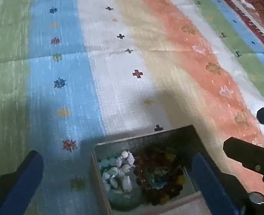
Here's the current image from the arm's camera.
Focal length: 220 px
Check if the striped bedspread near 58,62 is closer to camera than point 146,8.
yes

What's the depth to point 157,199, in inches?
10.8

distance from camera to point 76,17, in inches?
18.0

